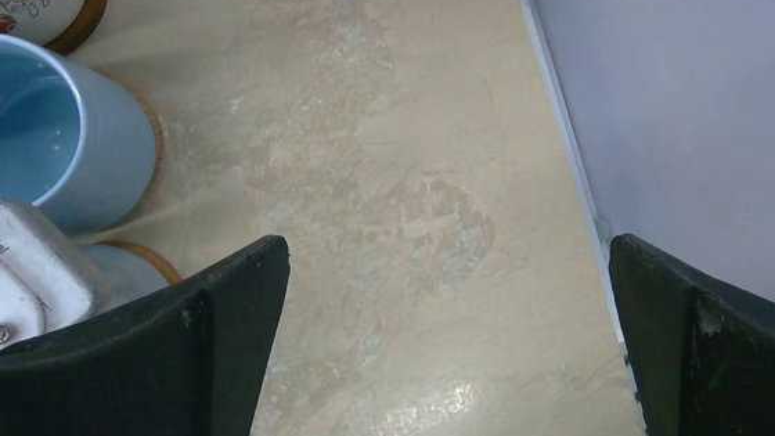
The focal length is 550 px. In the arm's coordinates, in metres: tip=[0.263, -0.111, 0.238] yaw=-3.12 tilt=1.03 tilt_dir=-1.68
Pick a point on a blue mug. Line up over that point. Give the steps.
Blue mug: pixel (62, 137)
Going straight down, the gripper lands at: (384, 251)
Gap right in the image: about -0.197 m
Gap up in the image: about 0.068 m
Image right, in the arm's axes = (cos(yaw), sin(yaw)) = (cos(-3.12), sin(-3.12)) = (-1.000, -0.022)
Image up, in the arm's axes = (-sin(yaw), cos(yaw)) = (0.022, -1.000)
Move = gap right * image right + gap up * image up = -0.197 * (-1.000, -0.022) + 0.068 * (0.022, -1.000) = (0.198, -0.064) m
New position = tip + move = (0.263, -0.111) + (0.198, -0.064) = (0.461, -0.175) m
Length of the move = sqrt(0.198^2 + (-0.064)^2) = 0.208 m
Lined up before the move (within 0.02 m)? 0.208 >= 0.02, so no
